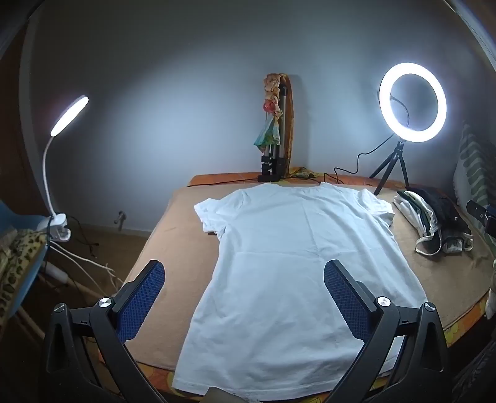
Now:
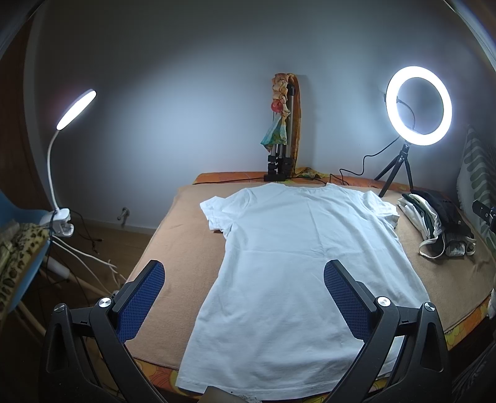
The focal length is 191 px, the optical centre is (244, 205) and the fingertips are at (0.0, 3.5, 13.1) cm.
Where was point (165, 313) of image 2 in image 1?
[161, 317]
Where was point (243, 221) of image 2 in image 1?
[237, 222]
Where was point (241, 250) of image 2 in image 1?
[234, 252]
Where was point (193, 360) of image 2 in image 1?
[189, 362]
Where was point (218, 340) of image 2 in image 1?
[213, 341]
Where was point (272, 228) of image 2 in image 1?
[266, 229]
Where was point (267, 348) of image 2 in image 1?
[261, 350]
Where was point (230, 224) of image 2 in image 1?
[224, 226]
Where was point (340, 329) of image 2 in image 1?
[335, 330]
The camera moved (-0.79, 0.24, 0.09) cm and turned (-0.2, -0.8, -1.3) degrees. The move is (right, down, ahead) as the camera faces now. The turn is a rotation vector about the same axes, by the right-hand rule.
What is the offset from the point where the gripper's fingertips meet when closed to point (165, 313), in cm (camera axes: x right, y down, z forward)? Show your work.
Match in image 1: (161, 317)
Lens distortion: too large to triangulate
Depth by eye ≈ 23.1 cm
Right of the camera ≈ -11.7 cm
Down from the camera ≈ 16.0 cm
From the fingertips = (right, down, depth) - fingertips = (-11.7, 16.0, 23.1) - (0.0, 3.5, 13.1) = (-11.7, 12.5, 10.0) cm
Between the fingers? no
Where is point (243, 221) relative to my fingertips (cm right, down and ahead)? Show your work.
Match in image 1: (237, 222)
Lens distortion: small
With the camera's turn undone = (237, 222) rotated by (0.2, 0.8, 1.3) degrees = (239, 221)
Shift in x = 239 - 243 = -4 px, too small to triangulate
Depth by eye ≈ 39.6 cm
Right of the camera = (x - centre x) · depth / focal length = (243 - 244) · 39.6 / 191 = -0.2 cm
Down from the camera = (y - centre y) · depth / focal length = (221 - 205) · 39.6 / 191 = 3.3 cm
From the fingertips = (right, down, depth) - fingertips = (-0.2, 3.3, 39.6) - (0.0, 3.5, 13.1) = (-0.2, -0.2, 26.5) cm
Between the fingers? no
